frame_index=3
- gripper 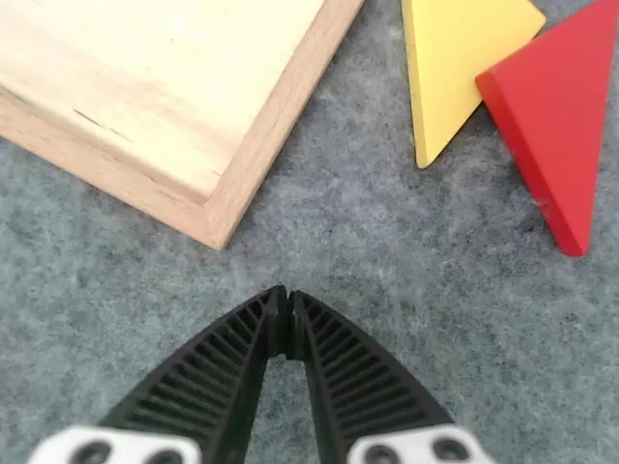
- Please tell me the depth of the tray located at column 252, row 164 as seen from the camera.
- The camera is separated from the tray located at column 252, row 164 by 13.4 cm.
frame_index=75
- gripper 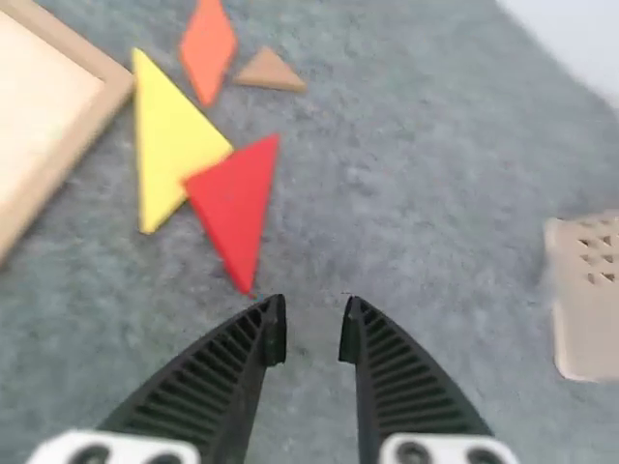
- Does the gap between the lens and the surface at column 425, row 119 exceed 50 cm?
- No.
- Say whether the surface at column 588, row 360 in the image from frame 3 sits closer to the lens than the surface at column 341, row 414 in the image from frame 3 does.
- No.
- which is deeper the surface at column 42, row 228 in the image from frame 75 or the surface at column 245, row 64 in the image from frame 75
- Of the surface at column 42, row 228 in the image from frame 75 and the surface at column 245, row 64 in the image from frame 75, the more distant from the viewpoint is the surface at column 245, row 64 in the image from frame 75.
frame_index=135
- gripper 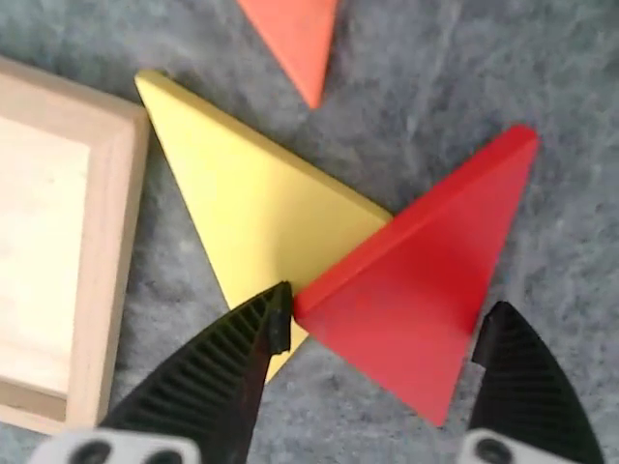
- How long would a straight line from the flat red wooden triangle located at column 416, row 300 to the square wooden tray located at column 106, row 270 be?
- The distance from the flat red wooden triangle located at column 416, row 300 to the square wooden tray located at column 106, row 270 is 8.0 cm.
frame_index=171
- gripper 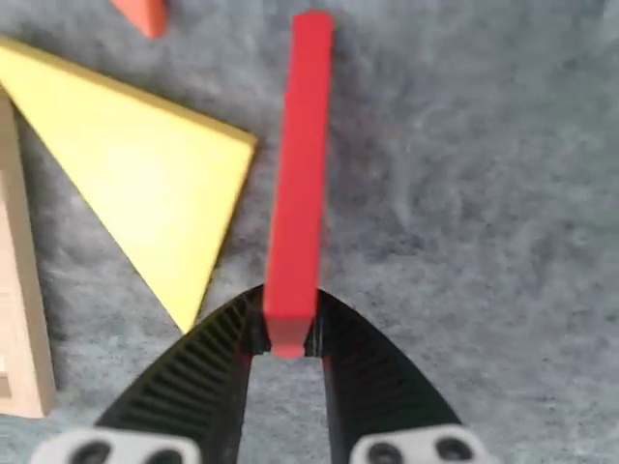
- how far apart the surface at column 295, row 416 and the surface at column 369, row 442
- Going straight from the surface at column 295, row 416 to the surface at column 369, row 442 covers 10.3 cm.
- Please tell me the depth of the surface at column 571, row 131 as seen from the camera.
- Looking through the camera, the surface at column 571, row 131 is about 11.6 cm away.
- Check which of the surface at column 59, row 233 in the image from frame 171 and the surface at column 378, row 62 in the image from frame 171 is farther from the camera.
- When the surface at column 59, row 233 in the image from frame 171 and the surface at column 378, row 62 in the image from frame 171 are compared by camera distance, the farther is the surface at column 59, row 233 in the image from frame 171.
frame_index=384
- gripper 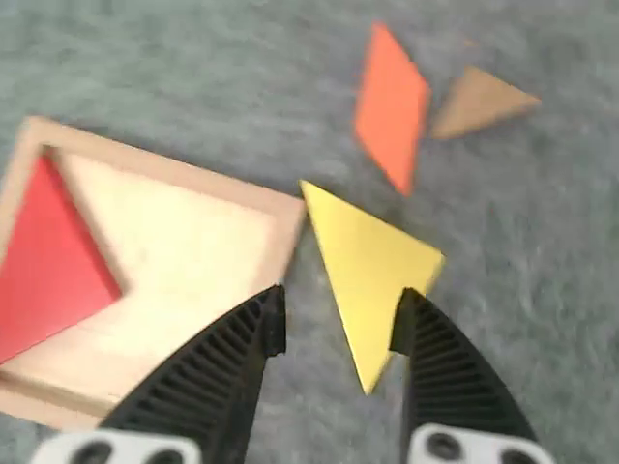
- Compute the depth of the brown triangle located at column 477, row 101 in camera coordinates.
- Along the camera's viewing axis, the brown triangle located at column 477, row 101 is 19.1 cm out.
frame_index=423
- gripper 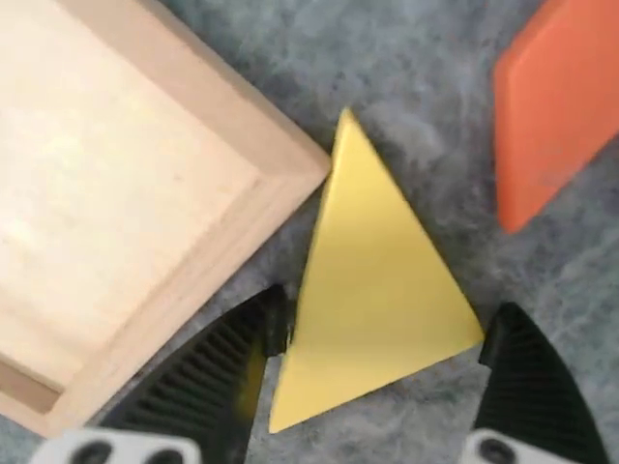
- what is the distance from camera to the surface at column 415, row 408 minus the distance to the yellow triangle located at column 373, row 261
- The camera's distance to the surface at column 415, row 408 is greater than its distance to the yellow triangle located at column 373, row 261 by 3.2 cm.
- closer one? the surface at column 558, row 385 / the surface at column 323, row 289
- Of the surface at column 323, row 289 and the surface at column 558, row 385, the one nearer the lens is the surface at column 558, row 385.
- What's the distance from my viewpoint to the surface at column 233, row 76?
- Measured from the camera, the surface at column 233, row 76 is 8.9 cm away.
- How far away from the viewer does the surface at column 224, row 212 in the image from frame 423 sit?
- From where the picture was taken, the surface at column 224, row 212 in the image from frame 423 is about 10.5 cm away.
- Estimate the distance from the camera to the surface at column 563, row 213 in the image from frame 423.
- The camera sees the surface at column 563, row 213 in the image from frame 423 at a depth of 10.3 cm.
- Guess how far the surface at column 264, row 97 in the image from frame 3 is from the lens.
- Measured from the camera, the surface at column 264, row 97 in the image from frame 3 is 14.0 cm away.
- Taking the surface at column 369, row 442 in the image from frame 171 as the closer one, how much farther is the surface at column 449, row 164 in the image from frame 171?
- Measured from the camera, the surface at column 449, row 164 in the image from frame 171 sits behind the surface at column 369, row 442 in the image from frame 171 by 4.6 cm.
